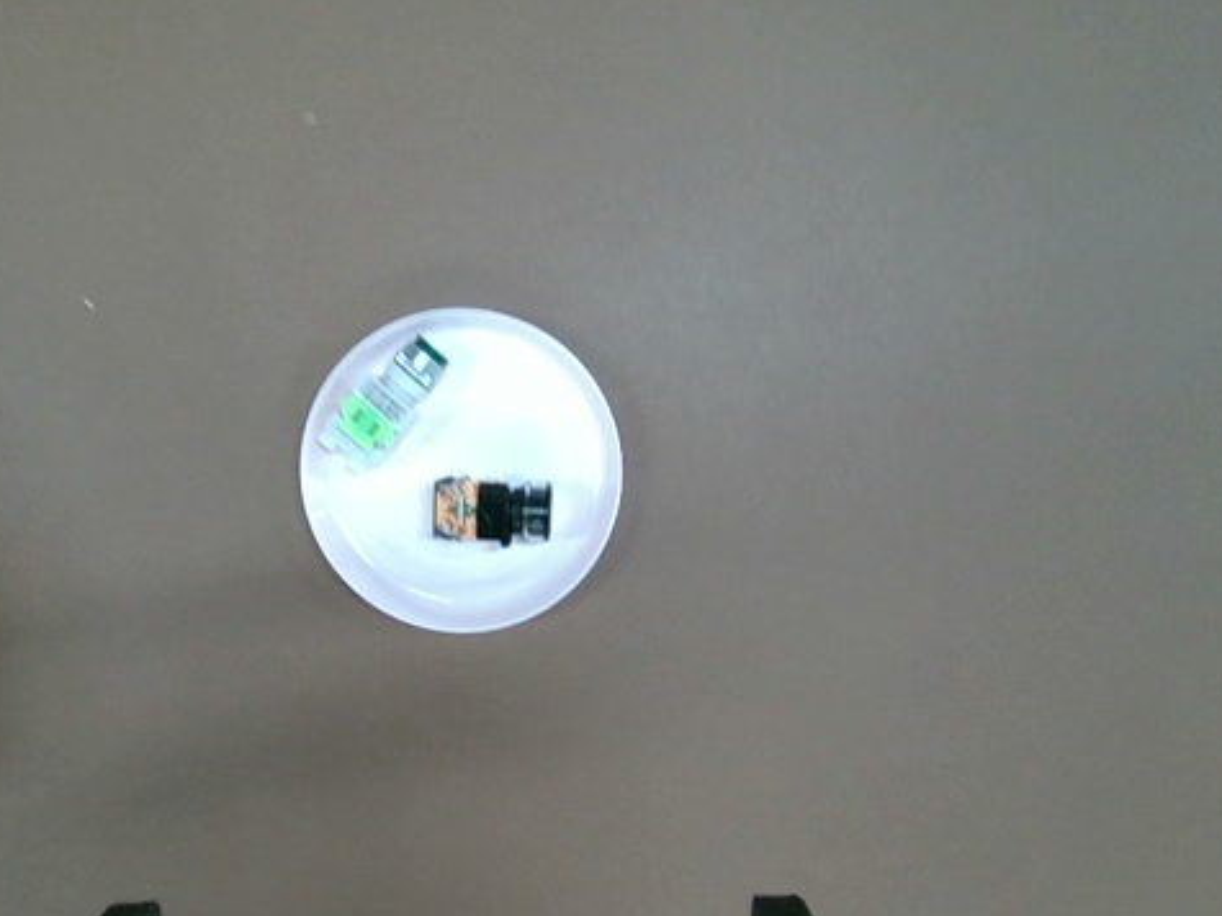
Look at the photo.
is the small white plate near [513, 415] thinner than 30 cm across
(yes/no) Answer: yes
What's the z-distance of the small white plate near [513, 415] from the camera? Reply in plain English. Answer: That's 58.1 cm.
